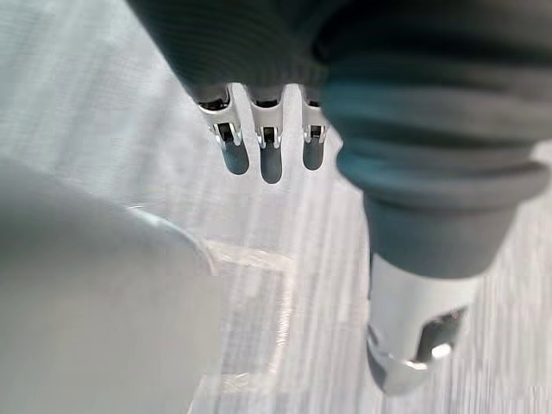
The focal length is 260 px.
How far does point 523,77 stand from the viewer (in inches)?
1.94

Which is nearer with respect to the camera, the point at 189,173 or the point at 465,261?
the point at 465,261

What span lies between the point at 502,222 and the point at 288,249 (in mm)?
579

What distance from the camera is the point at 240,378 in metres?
0.564

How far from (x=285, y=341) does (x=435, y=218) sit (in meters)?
0.637

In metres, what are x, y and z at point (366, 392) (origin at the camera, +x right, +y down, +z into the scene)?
(0.238, 0.508, 0.743)

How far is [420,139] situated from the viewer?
2.37 inches

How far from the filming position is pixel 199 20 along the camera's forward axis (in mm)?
57

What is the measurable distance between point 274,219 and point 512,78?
23.00 inches

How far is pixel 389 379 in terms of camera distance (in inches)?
5.61

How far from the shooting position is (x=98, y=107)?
456mm

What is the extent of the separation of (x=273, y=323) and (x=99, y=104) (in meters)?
0.564

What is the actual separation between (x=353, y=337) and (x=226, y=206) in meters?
0.515

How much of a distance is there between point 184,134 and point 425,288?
53.8cm

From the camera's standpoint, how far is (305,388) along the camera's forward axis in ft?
2.123

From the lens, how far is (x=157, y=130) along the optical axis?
1.651ft

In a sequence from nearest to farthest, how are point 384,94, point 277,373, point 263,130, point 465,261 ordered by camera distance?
point 384,94 → point 465,261 → point 263,130 → point 277,373

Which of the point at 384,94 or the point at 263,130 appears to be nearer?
the point at 384,94

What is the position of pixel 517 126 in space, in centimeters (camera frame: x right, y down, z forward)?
(4.8, -1.8, 5.3)

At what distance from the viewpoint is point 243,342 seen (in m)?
0.574

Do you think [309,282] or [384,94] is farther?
[309,282]

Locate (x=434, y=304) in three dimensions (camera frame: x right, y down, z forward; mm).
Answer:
(57, 34, 97)

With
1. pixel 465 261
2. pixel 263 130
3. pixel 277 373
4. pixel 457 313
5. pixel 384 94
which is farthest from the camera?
pixel 277 373
